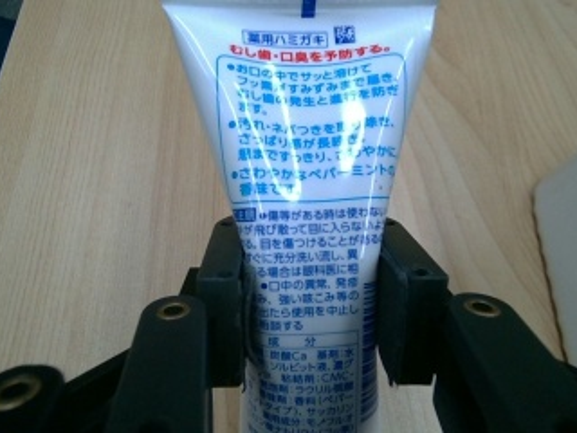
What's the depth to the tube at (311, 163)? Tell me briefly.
From the viewpoint of this photo, the tube at (311, 163) is 7.5 centimetres away.
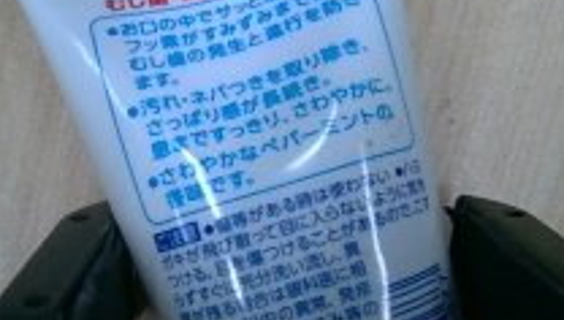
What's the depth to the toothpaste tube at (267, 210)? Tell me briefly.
From the viewpoint of this photo, the toothpaste tube at (267, 210) is 8.1 centimetres away.
